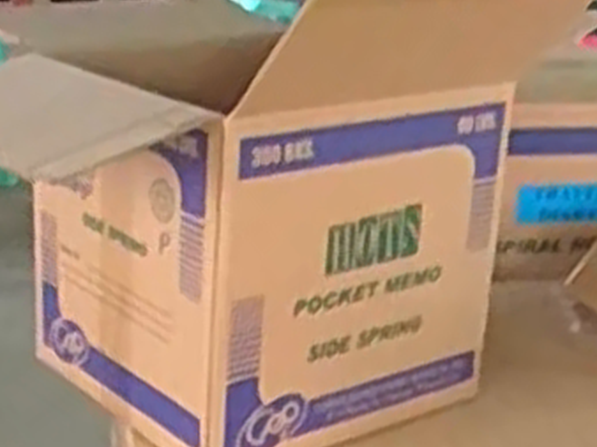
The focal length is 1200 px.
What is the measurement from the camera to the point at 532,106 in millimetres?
1573

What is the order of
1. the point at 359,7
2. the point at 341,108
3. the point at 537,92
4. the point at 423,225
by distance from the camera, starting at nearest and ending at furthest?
the point at 359,7, the point at 341,108, the point at 423,225, the point at 537,92

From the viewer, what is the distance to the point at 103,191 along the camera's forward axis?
1.000 metres

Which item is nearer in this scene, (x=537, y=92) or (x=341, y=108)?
(x=341, y=108)

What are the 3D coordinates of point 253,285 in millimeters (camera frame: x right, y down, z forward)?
(-34, 47, 900)

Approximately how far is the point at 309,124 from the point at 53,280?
1.099 ft

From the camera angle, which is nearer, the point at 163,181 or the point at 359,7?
the point at 359,7

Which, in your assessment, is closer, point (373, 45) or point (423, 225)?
point (373, 45)

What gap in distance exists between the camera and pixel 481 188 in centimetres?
107.1

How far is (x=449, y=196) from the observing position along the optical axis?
1.036 m

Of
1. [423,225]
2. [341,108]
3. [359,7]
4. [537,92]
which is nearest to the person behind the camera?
[359,7]

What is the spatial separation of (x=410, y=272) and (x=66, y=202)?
31.4 cm

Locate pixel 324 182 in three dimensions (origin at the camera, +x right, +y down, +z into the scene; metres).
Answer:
(0.020, -0.031, 0.932)

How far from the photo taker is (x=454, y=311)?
1091 mm

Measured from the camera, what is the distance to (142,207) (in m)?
0.943

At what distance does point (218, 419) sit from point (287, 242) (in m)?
0.149

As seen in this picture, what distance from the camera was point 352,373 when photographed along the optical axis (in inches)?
39.78

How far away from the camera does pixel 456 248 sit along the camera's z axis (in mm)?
1064

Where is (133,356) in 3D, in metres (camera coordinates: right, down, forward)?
(-0.143, 0.114, 1.023)

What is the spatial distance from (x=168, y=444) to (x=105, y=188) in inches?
8.61

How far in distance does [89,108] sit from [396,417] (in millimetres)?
403

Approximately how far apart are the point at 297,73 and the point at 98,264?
30.0 centimetres

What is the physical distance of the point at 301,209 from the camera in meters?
0.919
